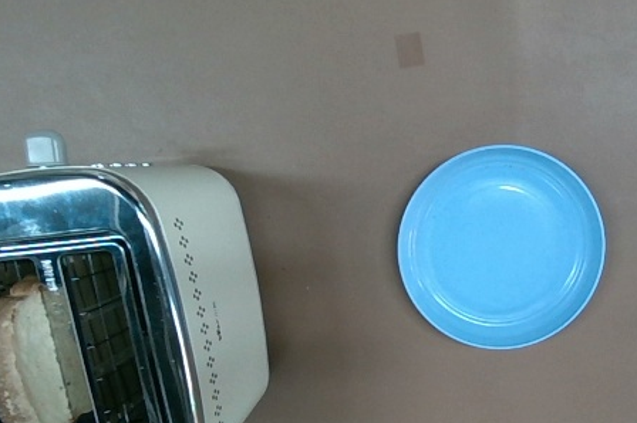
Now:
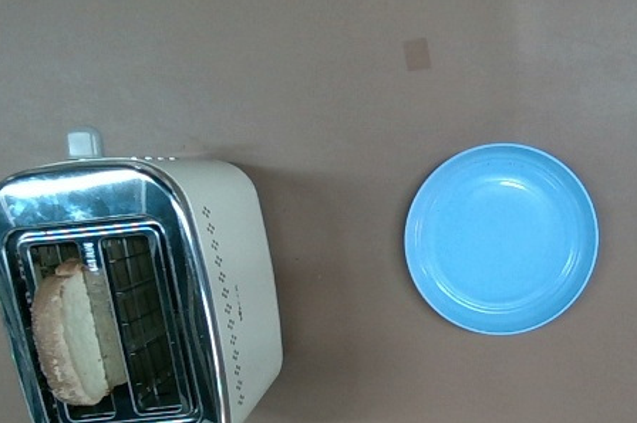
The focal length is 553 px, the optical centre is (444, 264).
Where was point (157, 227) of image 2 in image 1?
[122, 242]
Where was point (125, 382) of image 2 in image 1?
[91, 410]
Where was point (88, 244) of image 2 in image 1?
[46, 262]
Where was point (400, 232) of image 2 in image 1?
[393, 240]
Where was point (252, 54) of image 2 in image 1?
[232, 51]
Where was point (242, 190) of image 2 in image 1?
[222, 197]
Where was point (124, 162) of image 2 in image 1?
[86, 171]
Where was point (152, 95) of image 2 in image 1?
[126, 96]
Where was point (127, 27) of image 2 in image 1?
[97, 22]
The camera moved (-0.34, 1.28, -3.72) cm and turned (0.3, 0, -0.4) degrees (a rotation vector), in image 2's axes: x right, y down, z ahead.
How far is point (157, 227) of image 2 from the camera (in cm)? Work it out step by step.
Match in image 1: (122, 242)
Lens distortion: small
With the camera's turn undone = (122, 242) rotated by (-0.3, 0, 0.4) degrees = (122, 243)
Shift in x = 122 - 157 = -35 px
Pixels from centre = 122 - 444 = -322 px
Depth = (focal length · move right - pixels from centre · move ahead) / shift = (553 · (-0.34) - (-322) · (-3.72)) / (-35) = (-188.02 - 1197.84) / (-35) = -1385.86 / (-35) = 39.6 cm
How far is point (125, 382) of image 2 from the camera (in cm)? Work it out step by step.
Match in image 1: (91, 410)
Lens distortion: small
With the camera's turn undone = (91, 410) rotated by (-0.3, 0, 0.4) degrees = (89, 411)
Shift in x = 89 - 125 = -36 px
Pixels from centre = 89 - 444 = -355 px
Depth = (focal length · move right - pixels from centre · move ahead) / shift = (553 · (-0.34) - (-355) · (-3.72)) / (-36) = (-188.02 - 1320.6) / (-36) = -1508.62 / (-36) = 41.9 cm
